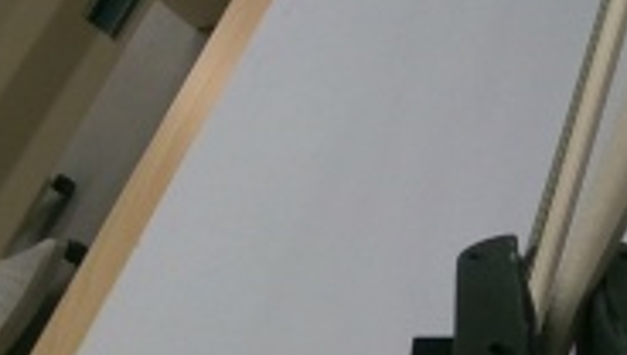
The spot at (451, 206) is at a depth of 0.26 meters.
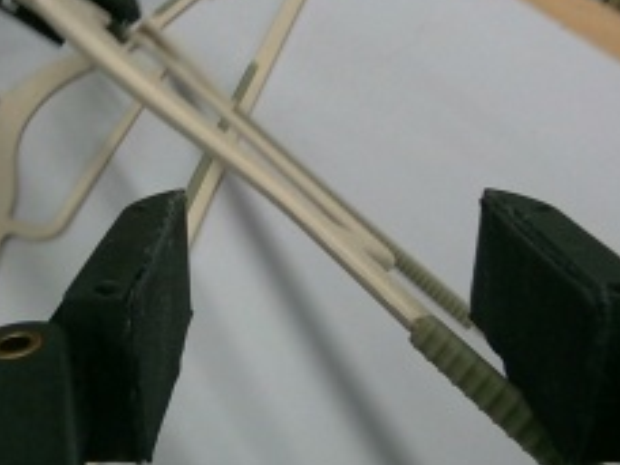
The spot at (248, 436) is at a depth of 0.22 meters.
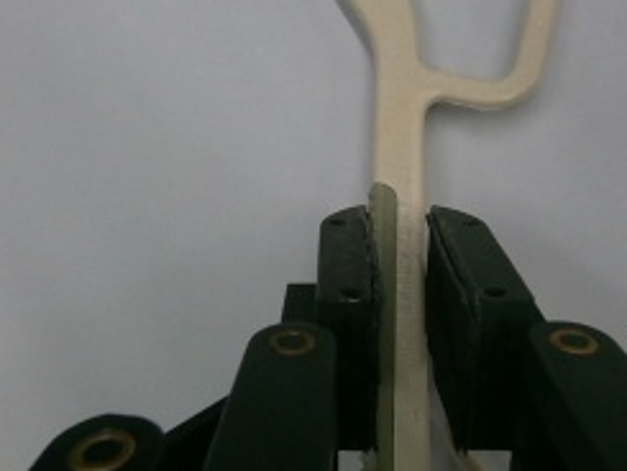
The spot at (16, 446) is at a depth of 0.12 meters.
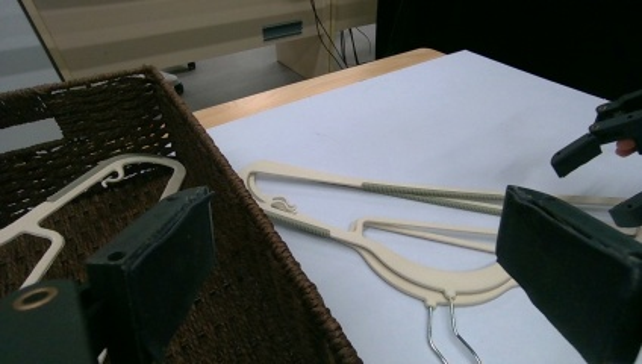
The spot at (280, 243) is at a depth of 0.15 meters.
